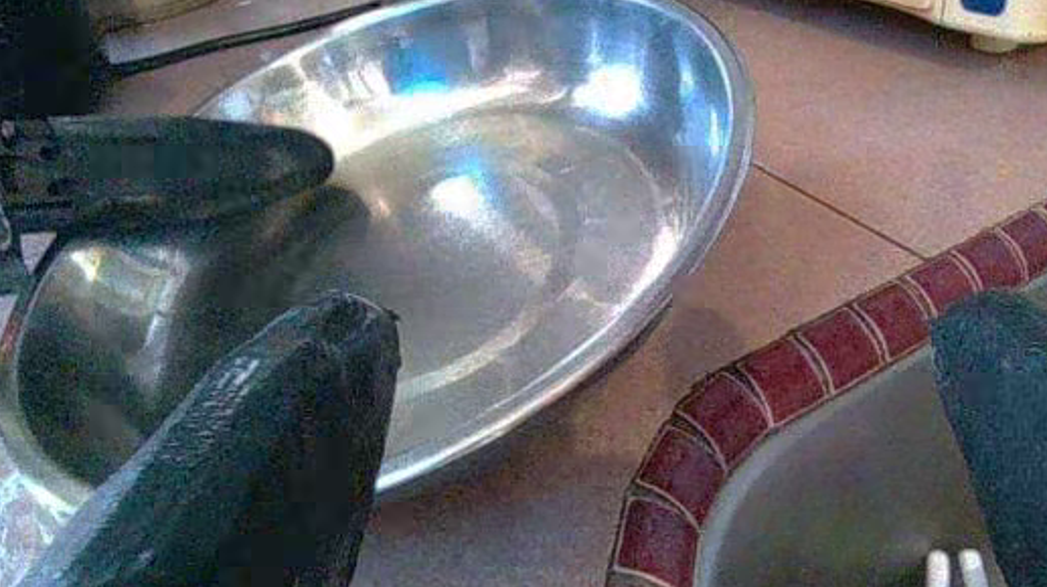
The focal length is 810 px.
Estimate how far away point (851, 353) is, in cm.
20.6
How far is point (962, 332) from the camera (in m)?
0.09
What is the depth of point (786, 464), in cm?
19.6
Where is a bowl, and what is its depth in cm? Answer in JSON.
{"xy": [466, 203], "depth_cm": 23.8}
